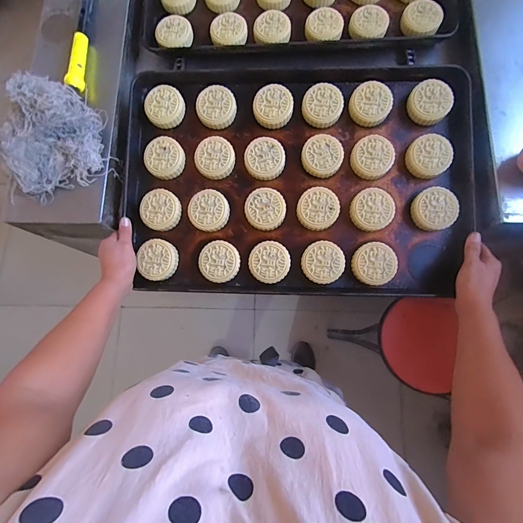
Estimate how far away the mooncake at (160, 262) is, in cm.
54.9
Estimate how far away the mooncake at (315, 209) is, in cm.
54.0
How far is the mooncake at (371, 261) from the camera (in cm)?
52.5
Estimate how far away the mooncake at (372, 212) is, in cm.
53.6
